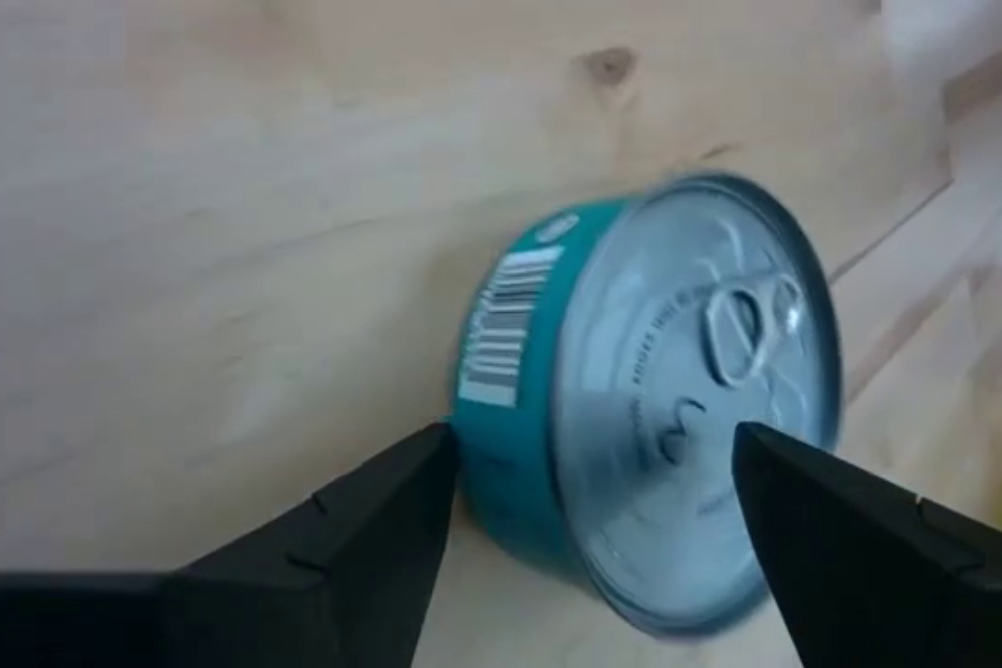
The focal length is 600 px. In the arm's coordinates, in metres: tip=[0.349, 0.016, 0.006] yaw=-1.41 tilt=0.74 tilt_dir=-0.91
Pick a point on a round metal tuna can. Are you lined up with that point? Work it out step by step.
Round metal tuna can: pixel (648, 336)
Going straight down, the gripper lands at: (600, 444)
Error right in the picture ≈ 0.002 m
Error up in the picture ≈ 0.019 m
Picture right, in the arm's axes = (cos(yaw), sin(yaw)) = (cos(-1.41), sin(-1.41)) = (0.160, -0.987)
Picture up, in the arm's axes = (-sin(yaw), cos(yaw)) = (0.987, 0.160)
Move = error right × picture right + error up × picture up = 0.002 × (0.160, -0.987) + 0.019 × (0.987, 0.160) = (0.019, 0.001) m
Goal = tip + move = (0.349, 0.016) + (0.019, 0.001) = (0.368, 0.017) m
Distance to move = √(0.019² + 0.001²) = 0.019 m
Lined up (within 0.02 m)? 0.019 < 0.02, so yes
